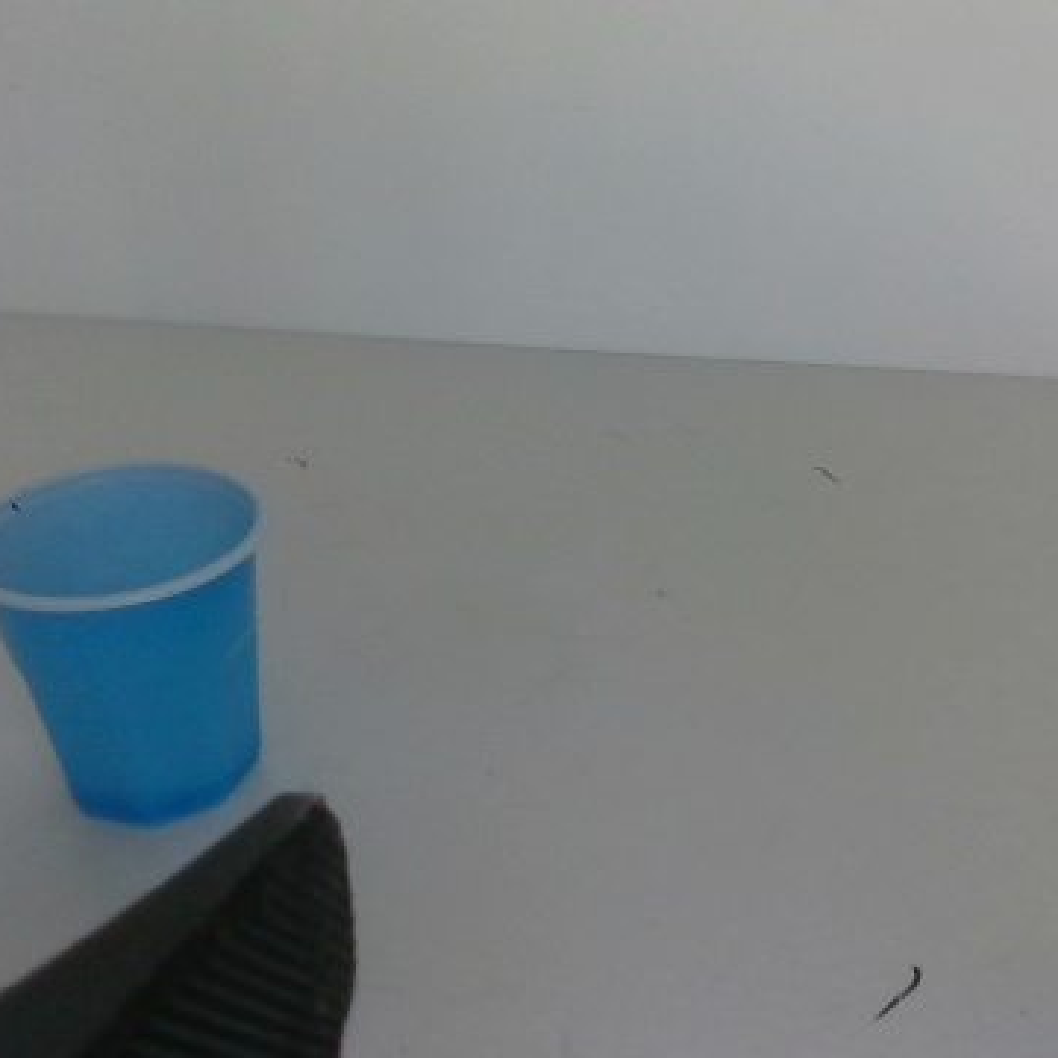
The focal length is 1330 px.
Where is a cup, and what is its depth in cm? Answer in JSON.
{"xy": [107, 559], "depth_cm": 35.8}
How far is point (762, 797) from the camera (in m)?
0.373
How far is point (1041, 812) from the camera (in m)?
0.373
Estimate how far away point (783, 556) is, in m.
0.492
